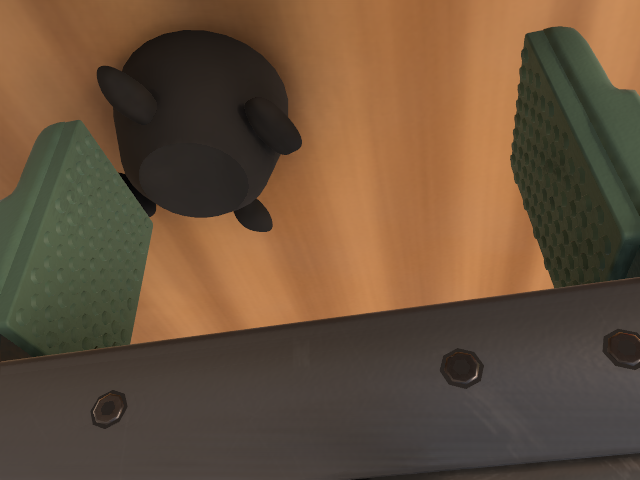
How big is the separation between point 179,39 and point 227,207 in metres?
0.051

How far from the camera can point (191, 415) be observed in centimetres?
6.5

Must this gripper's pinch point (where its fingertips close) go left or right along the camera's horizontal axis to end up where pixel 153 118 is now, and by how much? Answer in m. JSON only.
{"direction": "left", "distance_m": 0.043}

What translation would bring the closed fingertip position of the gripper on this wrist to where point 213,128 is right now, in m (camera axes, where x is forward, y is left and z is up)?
(0.022, 0.027, 0.008)

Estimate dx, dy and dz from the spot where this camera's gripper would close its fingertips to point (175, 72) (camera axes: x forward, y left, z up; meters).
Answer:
(0.024, 0.038, 0.024)

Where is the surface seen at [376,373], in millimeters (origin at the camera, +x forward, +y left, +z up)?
(64, -7, -16)

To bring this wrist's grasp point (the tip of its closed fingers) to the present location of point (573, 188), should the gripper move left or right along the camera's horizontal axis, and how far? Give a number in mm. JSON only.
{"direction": "right", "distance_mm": 45}

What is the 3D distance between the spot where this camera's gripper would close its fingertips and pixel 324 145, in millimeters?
73

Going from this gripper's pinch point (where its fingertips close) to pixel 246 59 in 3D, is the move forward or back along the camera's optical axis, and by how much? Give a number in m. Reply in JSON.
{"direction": "forward", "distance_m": 0.033}

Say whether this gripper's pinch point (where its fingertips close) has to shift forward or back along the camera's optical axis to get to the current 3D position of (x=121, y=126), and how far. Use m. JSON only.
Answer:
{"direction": "forward", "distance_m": 0.030}

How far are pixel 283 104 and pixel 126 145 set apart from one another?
4.9cm

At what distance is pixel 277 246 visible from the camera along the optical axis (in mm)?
248

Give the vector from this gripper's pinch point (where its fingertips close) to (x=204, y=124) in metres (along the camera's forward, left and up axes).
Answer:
(0.021, 0.029, 0.009)

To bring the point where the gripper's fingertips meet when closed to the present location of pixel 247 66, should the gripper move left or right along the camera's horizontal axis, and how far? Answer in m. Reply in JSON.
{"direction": "left", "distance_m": 0.019}

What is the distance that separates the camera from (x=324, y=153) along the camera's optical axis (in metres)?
0.204

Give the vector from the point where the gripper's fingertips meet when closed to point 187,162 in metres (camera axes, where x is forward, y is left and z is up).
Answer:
(0.026, 0.035, -0.001)

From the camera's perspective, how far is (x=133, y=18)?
159 millimetres

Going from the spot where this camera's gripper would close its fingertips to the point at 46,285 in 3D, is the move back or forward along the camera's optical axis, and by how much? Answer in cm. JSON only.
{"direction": "back", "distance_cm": 2.9}

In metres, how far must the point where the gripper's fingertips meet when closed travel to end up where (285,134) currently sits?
0.028

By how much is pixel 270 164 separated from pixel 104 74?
0.053 meters
